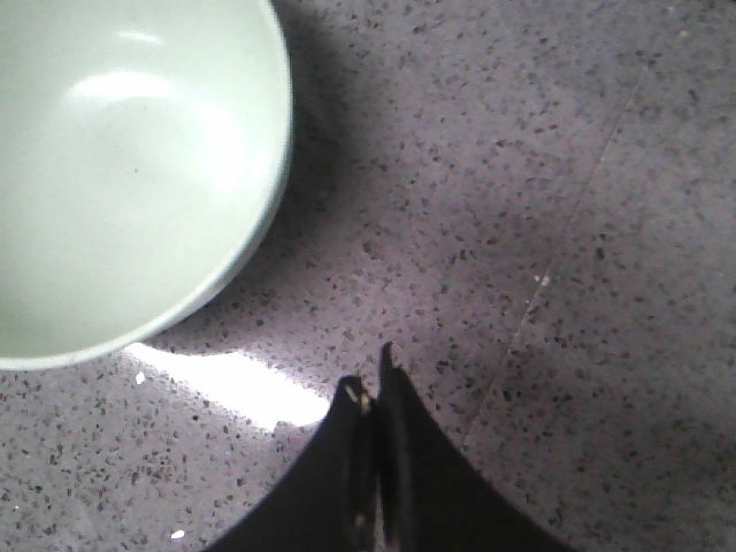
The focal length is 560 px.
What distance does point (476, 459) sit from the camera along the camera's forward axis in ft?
0.593

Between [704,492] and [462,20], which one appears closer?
[704,492]

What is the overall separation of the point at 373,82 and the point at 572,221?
0.277 feet

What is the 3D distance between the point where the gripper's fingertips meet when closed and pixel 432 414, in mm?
72

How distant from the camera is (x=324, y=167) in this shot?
19.9cm

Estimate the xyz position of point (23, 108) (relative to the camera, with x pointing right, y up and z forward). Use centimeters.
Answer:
(-12.0, 5.4, 20.1)

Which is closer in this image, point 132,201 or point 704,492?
point 704,492

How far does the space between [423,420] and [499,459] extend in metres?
0.101

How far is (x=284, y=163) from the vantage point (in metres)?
0.162

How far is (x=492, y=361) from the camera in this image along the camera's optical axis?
0.607ft

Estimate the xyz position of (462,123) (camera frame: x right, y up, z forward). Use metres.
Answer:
(0.034, 0.048, 0.198)

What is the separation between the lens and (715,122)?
0.629 feet

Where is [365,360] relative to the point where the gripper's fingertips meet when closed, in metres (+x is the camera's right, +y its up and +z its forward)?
(-0.003, -0.001, 0.071)

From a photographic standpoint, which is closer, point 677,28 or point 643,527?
point 643,527

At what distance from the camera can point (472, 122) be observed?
0.198 m

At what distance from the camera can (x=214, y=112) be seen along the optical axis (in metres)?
0.199

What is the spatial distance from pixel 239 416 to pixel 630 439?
12.5cm

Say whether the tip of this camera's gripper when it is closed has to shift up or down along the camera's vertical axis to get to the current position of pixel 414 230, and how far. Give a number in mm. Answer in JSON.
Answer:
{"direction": "up", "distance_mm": 43}

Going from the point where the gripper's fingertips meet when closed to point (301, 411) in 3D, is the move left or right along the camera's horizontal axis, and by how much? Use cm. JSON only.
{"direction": "left", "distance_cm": 2.4}

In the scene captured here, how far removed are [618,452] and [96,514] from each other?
0.554 feet

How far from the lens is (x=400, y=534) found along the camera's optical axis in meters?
0.065

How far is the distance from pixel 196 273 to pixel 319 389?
0.181ft

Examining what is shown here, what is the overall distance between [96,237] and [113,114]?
4.5cm

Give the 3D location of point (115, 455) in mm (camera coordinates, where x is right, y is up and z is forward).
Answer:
(-83, -64, 190)

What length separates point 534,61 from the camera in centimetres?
19.9
